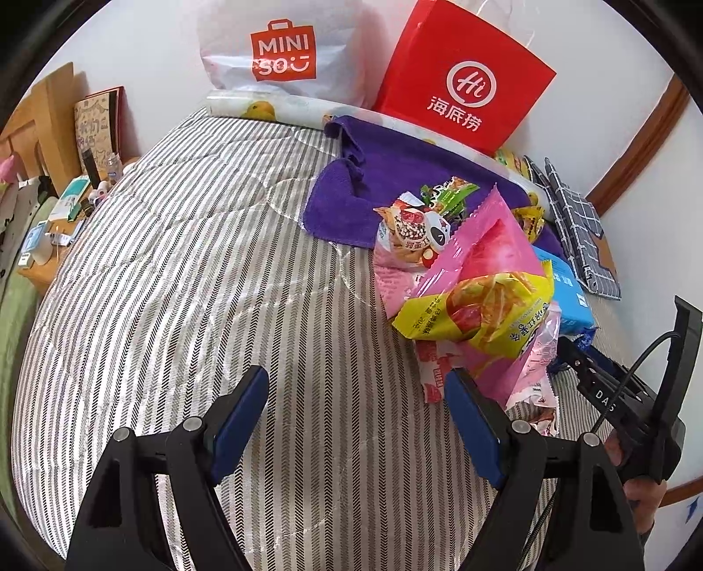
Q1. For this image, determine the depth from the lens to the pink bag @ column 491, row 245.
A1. Roughly 0.135 metres

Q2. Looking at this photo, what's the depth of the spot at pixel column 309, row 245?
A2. Roughly 0.211 metres

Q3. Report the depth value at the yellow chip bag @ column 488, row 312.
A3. Roughly 0.133 metres

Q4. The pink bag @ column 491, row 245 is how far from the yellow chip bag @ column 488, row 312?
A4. Roughly 0.037 metres

